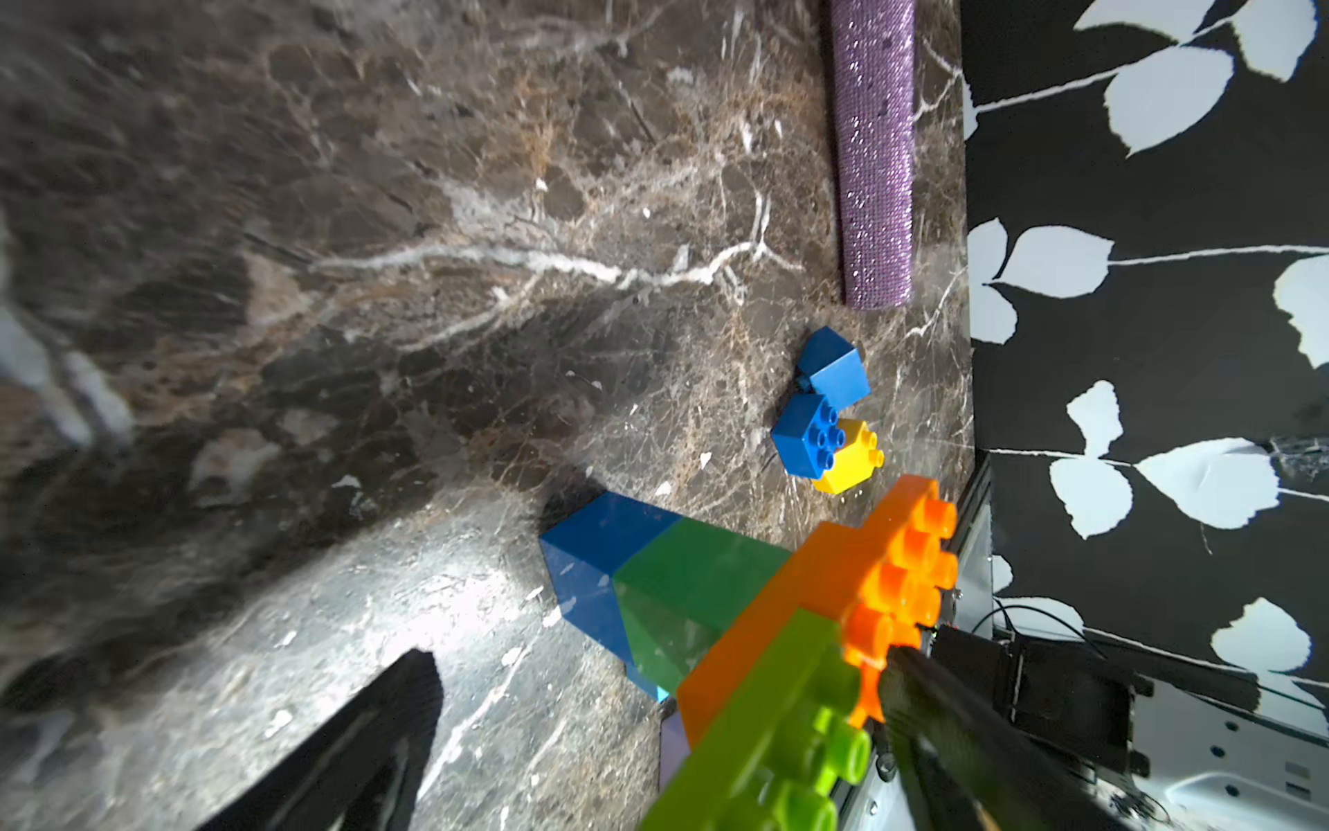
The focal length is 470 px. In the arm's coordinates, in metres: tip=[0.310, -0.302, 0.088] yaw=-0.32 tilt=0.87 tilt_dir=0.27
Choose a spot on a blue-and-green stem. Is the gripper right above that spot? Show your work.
Blue-and-green stem: at (646, 574)
Going straight down, the gripper lands at: (652, 666)
Gap right in the picture ≈ 0.023 m
Gap up in the picture ≈ 0.004 m
Picture right, in the arm's axes = (cos(yaw), sin(yaw)) = (cos(-0.32), sin(-0.32)) = (0.949, -0.315)
Picture up, in the arm's axes = (-sin(yaw), cos(yaw)) = (0.315, 0.949)
Move = gap right × picture right + gap up × picture up = 0.023 × (0.949, -0.315) + 0.004 × (0.315, 0.949) = (0.023, -0.003) m
Target = tip + move = (0.310, -0.302) + (0.023, -0.003) = (0.333, -0.305) m
Distance to move = √(0.023² + (-0.003)²) = 0.023 m
Lined up (within 0.02 m)? 0.023 ≥ 0.02, so no
